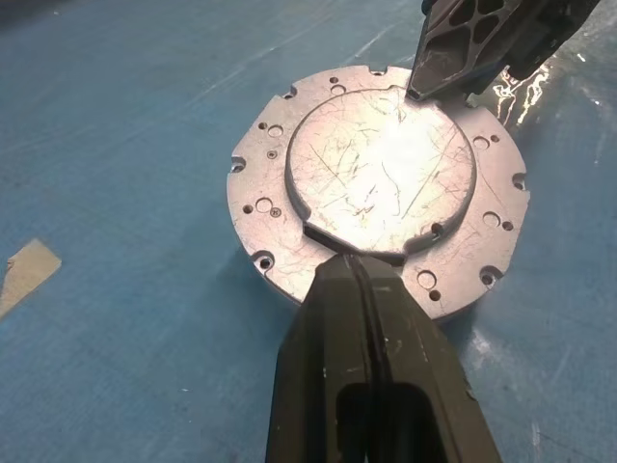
What's the camera's distance to the lid seen at (381, 177)?
a: 11 cm
b: 25 cm
c: 17 cm
d: 38 cm
a

i need the depth for the spot at pixel (277, 71)
a: 25 cm
b: 256 cm
c: 117 cm
d: 54 cm
a

Now find how far the spot at pixel (65, 25) is from the lid seen at (381, 177).
a: 19 cm
b: 36 cm
b

Which is farther out, the spot at pixel (138, 90) or the spot at pixel (346, 353)?
a: the spot at pixel (138, 90)
b: the spot at pixel (346, 353)
a

